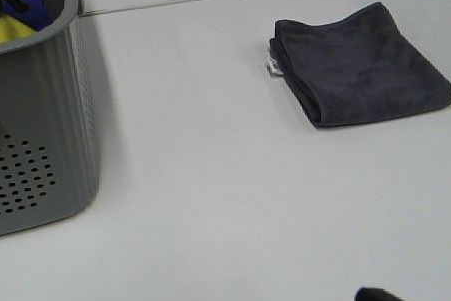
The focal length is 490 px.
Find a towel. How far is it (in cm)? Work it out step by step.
Location: (353, 71)
Edges: (285, 78), (421, 54)
Size in pixels = √((421 − 285)² + (78 − 54)²) = 138 px
True size ≈ 14.7 cm
Depth = focal length × true size ÷ size in pixels = 490 × 14.7 ÷ 138 = 52.2 cm
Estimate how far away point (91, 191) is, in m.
0.44
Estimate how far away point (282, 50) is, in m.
0.55
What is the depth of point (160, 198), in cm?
45.3
